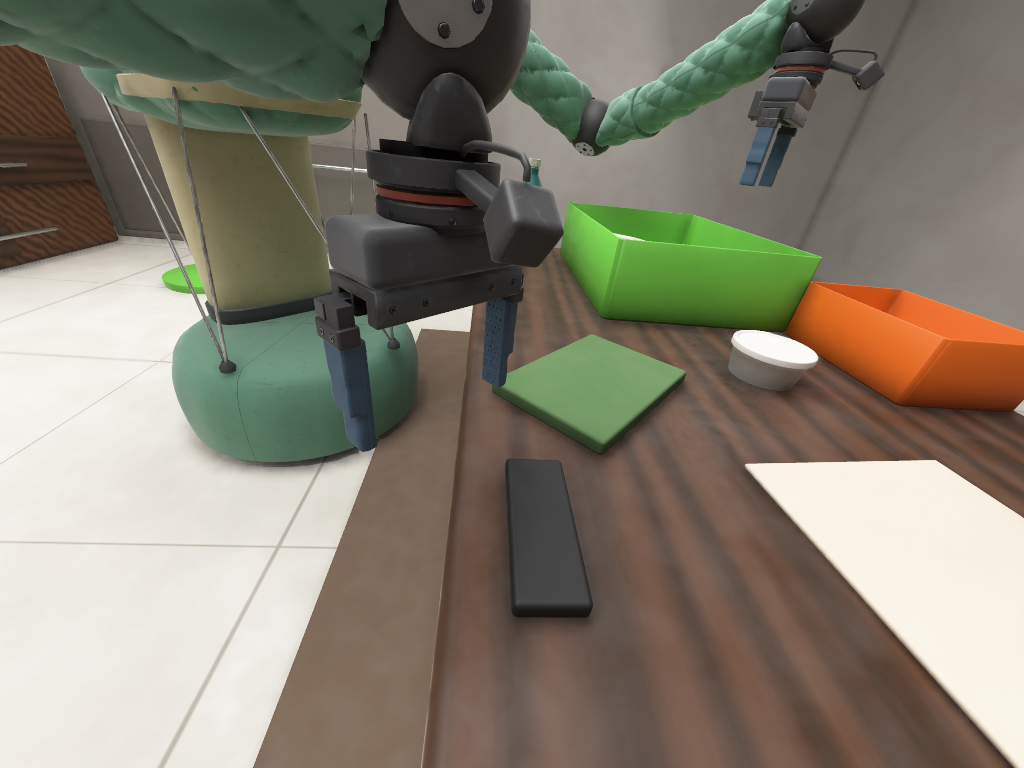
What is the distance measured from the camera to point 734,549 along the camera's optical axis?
29.5cm

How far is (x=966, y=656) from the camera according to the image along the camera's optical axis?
0.776ft

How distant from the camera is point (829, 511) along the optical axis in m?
0.33

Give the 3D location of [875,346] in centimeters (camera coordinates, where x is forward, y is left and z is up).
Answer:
(55.0, -52.0, 5.4)

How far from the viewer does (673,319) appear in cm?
69.5

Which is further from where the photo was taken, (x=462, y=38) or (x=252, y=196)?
(x=252, y=196)

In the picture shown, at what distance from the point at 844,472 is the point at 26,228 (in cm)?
283.6

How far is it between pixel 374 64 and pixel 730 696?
1.173ft

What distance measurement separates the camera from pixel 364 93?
74.42 inches

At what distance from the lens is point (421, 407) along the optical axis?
104.2 centimetres

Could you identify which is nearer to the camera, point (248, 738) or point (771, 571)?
point (771, 571)

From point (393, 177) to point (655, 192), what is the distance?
3.10 meters

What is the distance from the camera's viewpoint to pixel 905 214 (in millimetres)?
2285

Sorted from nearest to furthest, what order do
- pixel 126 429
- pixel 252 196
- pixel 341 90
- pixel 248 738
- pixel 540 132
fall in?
pixel 341 90 → pixel 248 738 → pixel 252 196 → pixel 126 429 → pixel 540 132

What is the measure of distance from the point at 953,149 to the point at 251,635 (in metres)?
3.53

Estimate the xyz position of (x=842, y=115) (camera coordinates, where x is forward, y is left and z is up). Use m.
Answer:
(2.586, -2.222, 1.805)

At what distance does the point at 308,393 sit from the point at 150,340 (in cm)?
89.4

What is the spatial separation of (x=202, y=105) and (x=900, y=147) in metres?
3.48

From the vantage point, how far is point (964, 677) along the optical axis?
22.6 cm

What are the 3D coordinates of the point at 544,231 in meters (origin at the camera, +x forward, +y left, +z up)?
(0.147, -0.012, 0.058)

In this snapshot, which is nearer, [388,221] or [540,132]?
[388,221]

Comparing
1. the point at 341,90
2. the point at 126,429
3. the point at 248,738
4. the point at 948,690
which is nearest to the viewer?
the point at 341,90

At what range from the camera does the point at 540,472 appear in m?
0.33
